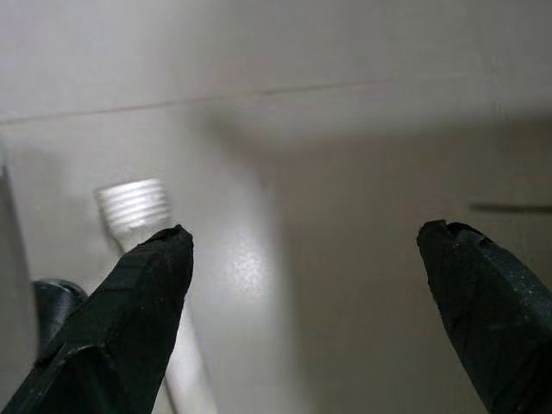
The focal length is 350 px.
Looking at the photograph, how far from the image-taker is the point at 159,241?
0.309ft

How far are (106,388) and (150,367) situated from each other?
0.01 metres

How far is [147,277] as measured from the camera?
0.07 m

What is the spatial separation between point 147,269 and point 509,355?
2.90 inches

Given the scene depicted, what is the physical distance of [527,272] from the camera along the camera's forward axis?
0.235 ft

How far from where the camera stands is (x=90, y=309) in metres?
0.07

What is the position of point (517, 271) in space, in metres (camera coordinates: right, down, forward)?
(0.049, 0.013, 0.072)

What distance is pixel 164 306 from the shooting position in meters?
0.08

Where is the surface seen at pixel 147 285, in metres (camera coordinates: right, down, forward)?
(-0.027, 0.016, 0.073)

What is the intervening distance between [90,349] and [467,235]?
0.08m

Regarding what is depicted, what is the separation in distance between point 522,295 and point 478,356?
0.70 inches

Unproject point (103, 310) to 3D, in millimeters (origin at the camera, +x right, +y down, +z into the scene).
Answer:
(-33, 19, 66)

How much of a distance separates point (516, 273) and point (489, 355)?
1.7 centimetres

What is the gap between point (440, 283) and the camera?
0.09m

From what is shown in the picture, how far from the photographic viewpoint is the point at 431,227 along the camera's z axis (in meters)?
0.10

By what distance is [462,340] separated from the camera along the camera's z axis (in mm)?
80

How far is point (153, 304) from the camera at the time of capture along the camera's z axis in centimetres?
7.4
